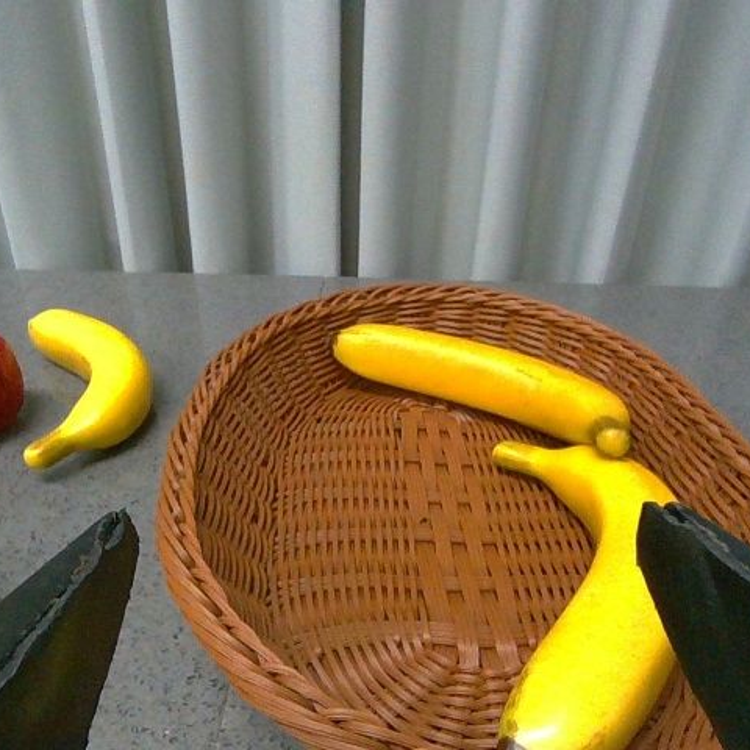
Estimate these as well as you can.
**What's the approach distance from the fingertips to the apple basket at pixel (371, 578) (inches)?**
4.8

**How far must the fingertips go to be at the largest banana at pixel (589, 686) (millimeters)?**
139

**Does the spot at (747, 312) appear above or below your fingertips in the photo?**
above

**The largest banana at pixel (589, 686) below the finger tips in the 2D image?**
yes

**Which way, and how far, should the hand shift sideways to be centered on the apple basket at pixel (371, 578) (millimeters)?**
16 to the right

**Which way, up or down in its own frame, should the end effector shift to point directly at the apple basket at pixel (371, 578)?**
down

